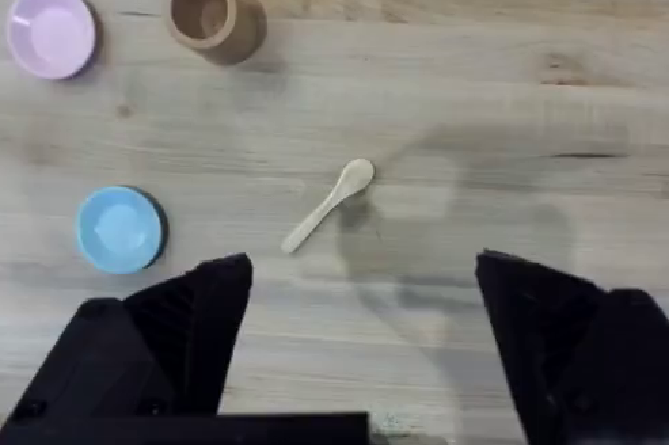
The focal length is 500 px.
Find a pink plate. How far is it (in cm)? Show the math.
Location: (50, 21)
Opposite edges: (7, 35), (95, 35)
Size in pixels = 95 - 7 = 88 px
True size ≈ 7.9 cm
Depth = focal length · true size / size in pixels = 500 · 7.9 / 88 = 44.9 cm
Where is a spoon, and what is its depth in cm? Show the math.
Location: (358, 172)
Opposite edges: (282, 249), (369, 162)
Size in pixels = √((369 - 282)² + (249 - 162)²) = 123 px
True size ≈ 11.0 cm
Depth = focal length · true size / size in pixels = 500 · 11.0 / 123 = 44.7 cm
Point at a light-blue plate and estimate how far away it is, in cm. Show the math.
Location: (120, 217)
Opposite edges: (76, 229), (164, 229)
Size in pixels = 164 - 76 = 88 px
True size ≈ 8.2 cm
Depth = focal length · true size / size in pixels = 500 · 8.2 / 88 = 46.6 cm
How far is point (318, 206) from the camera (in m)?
0.442
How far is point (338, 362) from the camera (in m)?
0.457
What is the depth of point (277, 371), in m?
0.461
